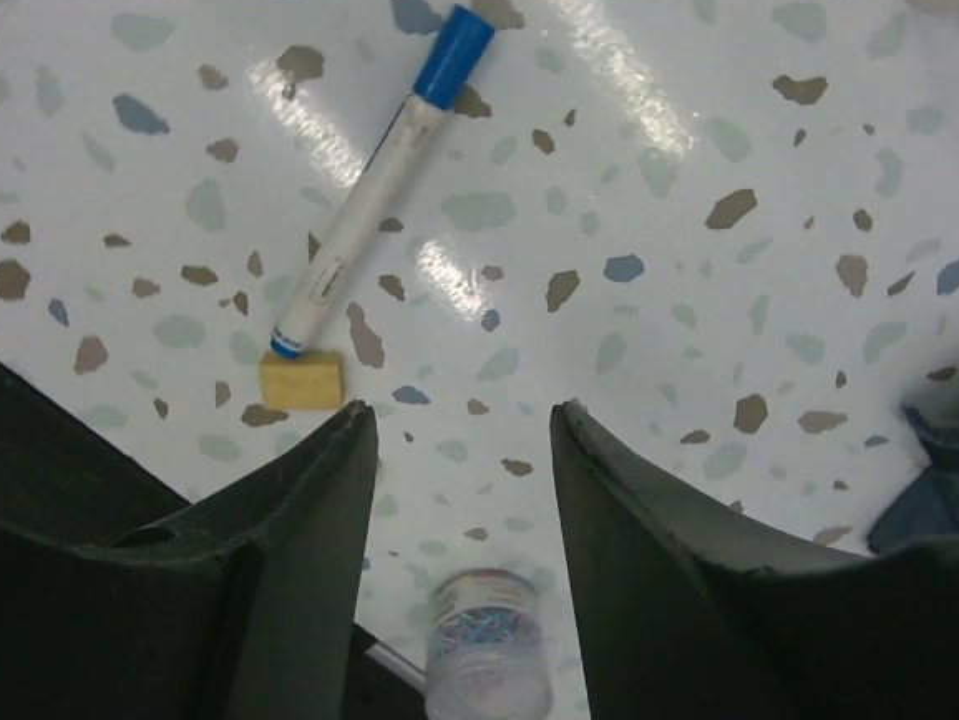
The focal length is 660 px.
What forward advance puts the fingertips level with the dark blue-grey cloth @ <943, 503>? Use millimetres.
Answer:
About 53 millimetres
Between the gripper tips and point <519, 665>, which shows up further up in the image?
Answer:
The gripper tips
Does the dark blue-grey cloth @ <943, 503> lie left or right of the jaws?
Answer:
Right
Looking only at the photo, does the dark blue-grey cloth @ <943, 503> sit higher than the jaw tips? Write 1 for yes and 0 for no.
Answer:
0
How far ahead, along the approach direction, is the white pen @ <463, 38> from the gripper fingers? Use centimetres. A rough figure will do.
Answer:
About 12 centimetres
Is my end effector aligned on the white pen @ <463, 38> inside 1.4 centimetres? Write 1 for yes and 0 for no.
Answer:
0
